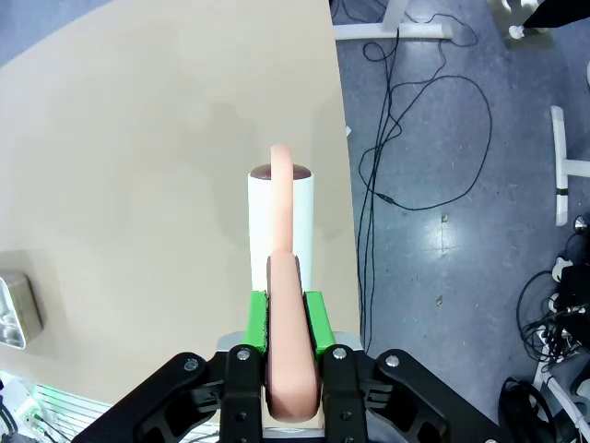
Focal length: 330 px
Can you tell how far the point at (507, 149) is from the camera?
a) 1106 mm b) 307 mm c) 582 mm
a)

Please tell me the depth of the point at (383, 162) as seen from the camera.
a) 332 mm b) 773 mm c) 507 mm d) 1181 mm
d)

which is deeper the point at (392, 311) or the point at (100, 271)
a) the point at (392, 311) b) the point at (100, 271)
a)

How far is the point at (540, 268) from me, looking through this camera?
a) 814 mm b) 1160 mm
b)

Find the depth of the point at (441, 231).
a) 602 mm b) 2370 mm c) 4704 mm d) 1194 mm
d)

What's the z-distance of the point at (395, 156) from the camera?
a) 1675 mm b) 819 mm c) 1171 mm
c)

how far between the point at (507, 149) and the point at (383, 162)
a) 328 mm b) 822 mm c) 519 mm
c)

